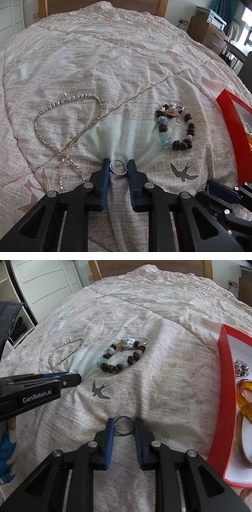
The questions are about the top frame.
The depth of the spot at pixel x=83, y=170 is 9 cm.
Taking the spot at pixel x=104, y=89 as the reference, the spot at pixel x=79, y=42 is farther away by 9 cm.
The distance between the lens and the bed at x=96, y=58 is 20 cm.
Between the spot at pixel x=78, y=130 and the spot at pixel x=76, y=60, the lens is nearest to the spot at pixel x=78, y=130.
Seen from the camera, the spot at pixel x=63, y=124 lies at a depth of 12 cm.
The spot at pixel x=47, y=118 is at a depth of 12 cm.
